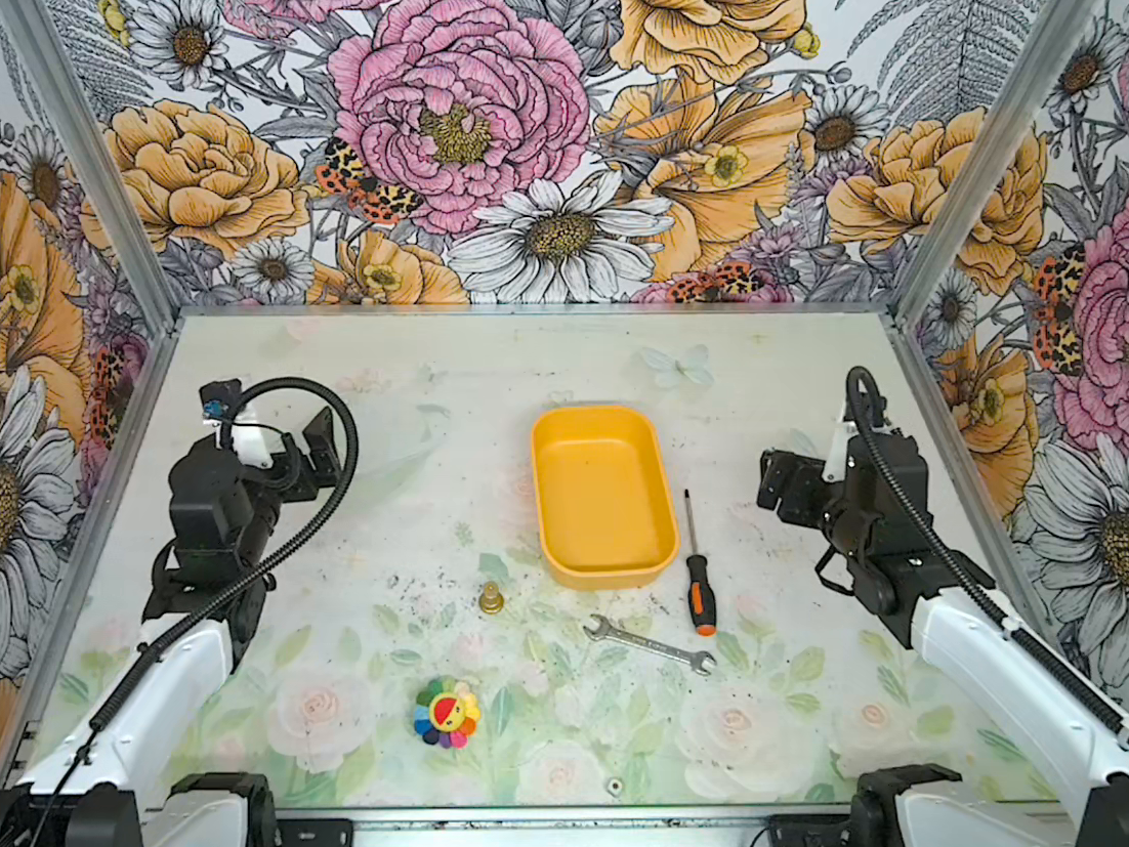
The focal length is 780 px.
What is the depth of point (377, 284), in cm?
124.9
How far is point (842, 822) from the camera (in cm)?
76.8
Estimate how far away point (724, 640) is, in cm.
89.9
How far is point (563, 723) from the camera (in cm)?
84.2
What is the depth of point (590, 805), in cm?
79.3
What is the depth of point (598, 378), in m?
1.158
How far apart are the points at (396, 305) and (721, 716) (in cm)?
77.4
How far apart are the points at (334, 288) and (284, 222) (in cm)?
14.0
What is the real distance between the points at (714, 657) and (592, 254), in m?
0.610
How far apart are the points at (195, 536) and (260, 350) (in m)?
0.589
